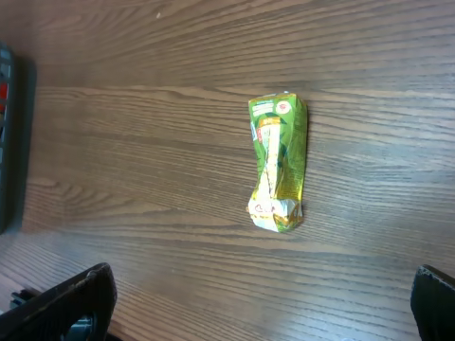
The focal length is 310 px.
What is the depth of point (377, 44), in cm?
31.0
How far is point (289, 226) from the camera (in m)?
0.31
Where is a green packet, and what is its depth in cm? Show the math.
Location: (278, 109)
Endpoints: (276, 230), (277, 94)
Size in the image = √((277 - 276)² + (230 - 94)²) = 136 px
Actual size ≈ 13.8 cm
Distance from the camera = focal length × actual size / size in the image = 310 × 13.8 / 136 = 31.5 cm
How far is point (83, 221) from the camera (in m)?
0.49
